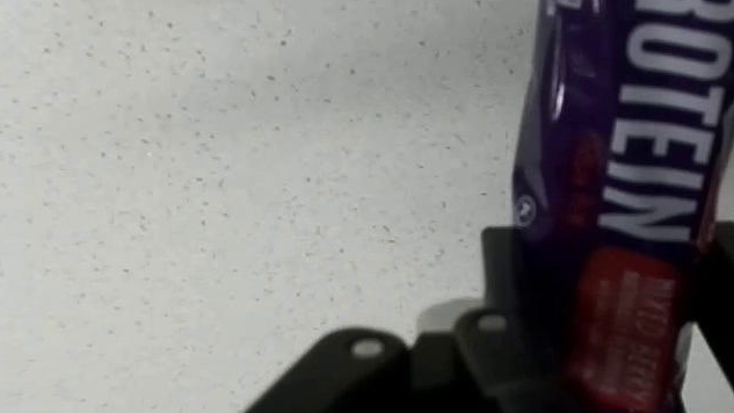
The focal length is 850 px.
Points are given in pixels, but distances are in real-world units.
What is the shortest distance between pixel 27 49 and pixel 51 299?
0.171 meters

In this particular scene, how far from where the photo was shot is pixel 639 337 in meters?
0.149

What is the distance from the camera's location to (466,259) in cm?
45.2

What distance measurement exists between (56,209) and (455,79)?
9.19 inches

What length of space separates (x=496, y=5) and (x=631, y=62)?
23.7 cm

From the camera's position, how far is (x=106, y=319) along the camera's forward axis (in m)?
0.527

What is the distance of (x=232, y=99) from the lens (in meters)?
0.412

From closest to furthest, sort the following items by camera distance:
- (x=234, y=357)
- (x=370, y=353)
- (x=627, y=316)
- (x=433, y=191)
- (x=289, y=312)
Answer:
(x=370, y=353), (x=627, y=316), (x=433, y=191), (x=289, y=312), (x=234, y=357)

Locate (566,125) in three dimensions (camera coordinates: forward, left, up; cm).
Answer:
(14.0, -3.4, 1.4)

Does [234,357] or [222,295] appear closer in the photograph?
[222,295]

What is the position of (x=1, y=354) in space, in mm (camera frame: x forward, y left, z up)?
(563, 228, -93)

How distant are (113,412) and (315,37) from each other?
12.83 inches

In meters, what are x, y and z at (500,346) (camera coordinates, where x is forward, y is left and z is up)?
(0.119, -0.019, -0.020)

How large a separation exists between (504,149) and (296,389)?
30.6cm

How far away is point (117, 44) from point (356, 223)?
0.144 m

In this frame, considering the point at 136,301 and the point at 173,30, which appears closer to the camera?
the point at 173,30

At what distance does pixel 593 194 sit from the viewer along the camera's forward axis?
14.2 centimetres

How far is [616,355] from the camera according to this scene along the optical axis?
0.152 m

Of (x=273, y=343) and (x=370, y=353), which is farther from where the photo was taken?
(x=273, y=343)

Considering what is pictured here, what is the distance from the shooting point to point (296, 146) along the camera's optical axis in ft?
1.391

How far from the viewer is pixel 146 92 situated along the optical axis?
1.371 ft

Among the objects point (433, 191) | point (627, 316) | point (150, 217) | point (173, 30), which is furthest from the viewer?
point (150, 217)

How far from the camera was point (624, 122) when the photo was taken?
13.5 cm
